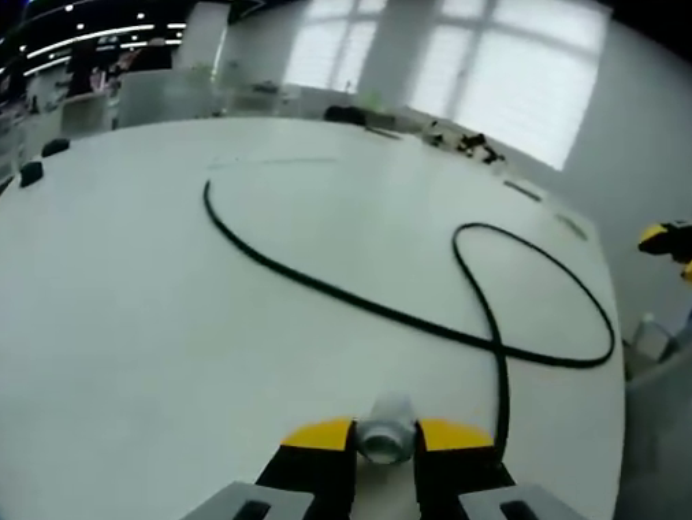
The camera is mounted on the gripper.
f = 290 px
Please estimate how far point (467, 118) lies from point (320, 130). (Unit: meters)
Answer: 1.904
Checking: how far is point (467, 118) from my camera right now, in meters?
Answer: 2.197
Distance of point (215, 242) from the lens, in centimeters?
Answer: 22.9
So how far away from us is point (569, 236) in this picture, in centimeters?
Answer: 63.5
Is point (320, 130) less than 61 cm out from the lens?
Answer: no
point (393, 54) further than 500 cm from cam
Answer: no
